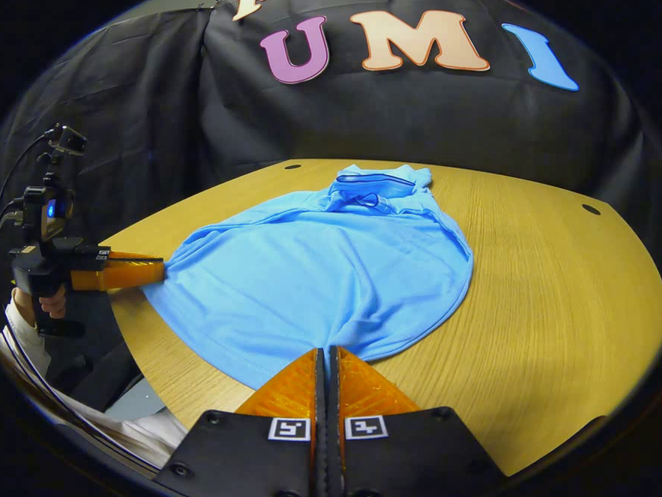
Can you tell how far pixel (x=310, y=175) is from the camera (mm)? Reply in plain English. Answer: Maybe 580 millimeters.
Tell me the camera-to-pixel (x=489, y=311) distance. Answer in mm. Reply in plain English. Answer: About 166 millimeters from the camera.
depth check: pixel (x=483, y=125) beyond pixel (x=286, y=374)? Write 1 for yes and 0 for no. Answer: 1
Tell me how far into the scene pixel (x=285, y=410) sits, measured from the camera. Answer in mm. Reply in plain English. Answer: 74 millimeters from the camera.
